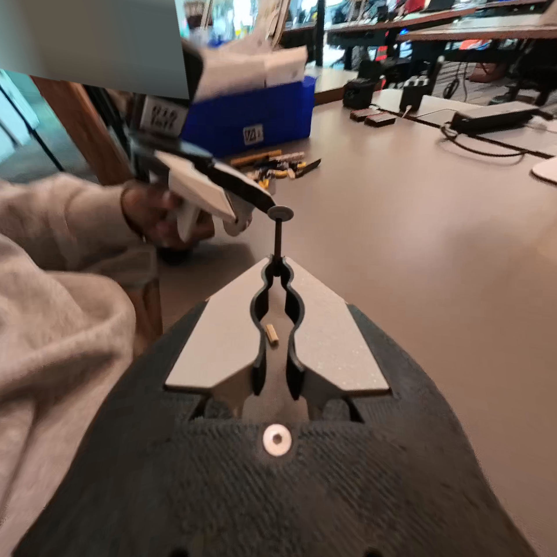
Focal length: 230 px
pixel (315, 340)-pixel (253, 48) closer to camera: Pixel (315, 340).
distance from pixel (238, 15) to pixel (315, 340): 629.6 cm.
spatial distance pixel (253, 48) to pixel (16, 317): 67.9 cm.
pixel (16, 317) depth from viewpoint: 17.2 cm.
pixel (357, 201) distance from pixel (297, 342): 30.8 cm.
